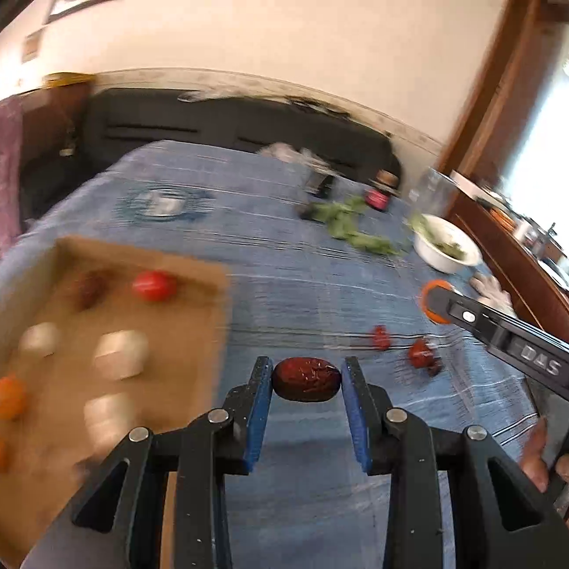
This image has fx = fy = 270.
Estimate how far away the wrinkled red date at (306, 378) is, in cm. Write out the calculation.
True span ≈ 2.0 cm
Edge pixels: (306, 357), (306, 402)
Span in the image = 402 − 357 = 45 px
Depth = focal length × true span / span in the image = 270 × 2.0 / 45 = 12.0 cm
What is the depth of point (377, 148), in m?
1.226
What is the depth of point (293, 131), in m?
1.138
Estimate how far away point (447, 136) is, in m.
1.351
